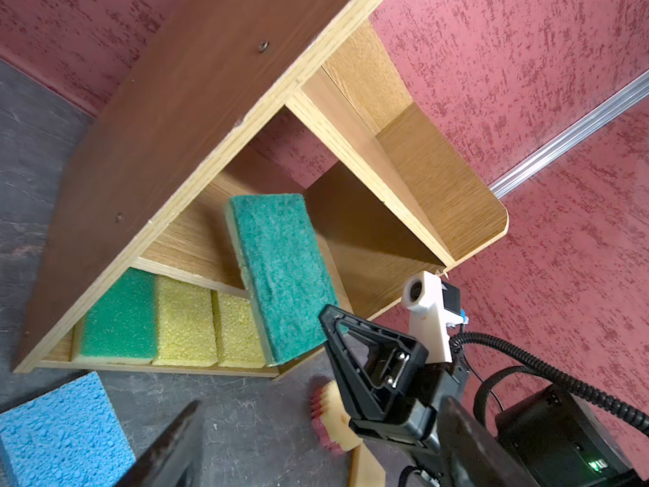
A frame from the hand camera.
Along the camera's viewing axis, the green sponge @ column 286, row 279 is 0.234 m out.
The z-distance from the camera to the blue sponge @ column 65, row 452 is 0.257 m.
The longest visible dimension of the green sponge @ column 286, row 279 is 0.116 m.
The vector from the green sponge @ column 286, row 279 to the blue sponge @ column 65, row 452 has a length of 0.228 m.
